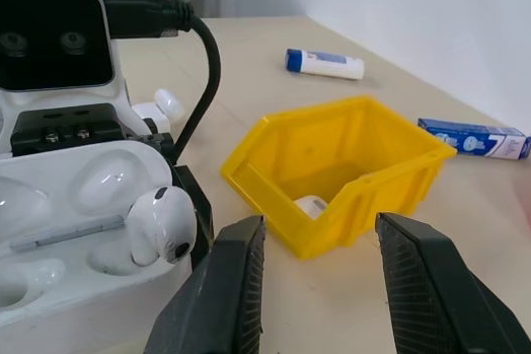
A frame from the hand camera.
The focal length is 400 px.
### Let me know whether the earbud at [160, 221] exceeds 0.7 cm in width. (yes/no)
yes

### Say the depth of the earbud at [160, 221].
9.8 cm

